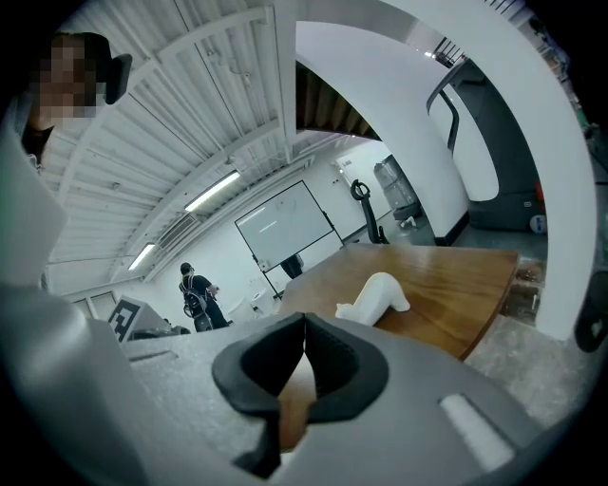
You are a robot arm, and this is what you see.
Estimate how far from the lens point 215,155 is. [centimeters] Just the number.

186.5

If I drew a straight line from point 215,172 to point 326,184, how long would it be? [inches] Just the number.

102.2

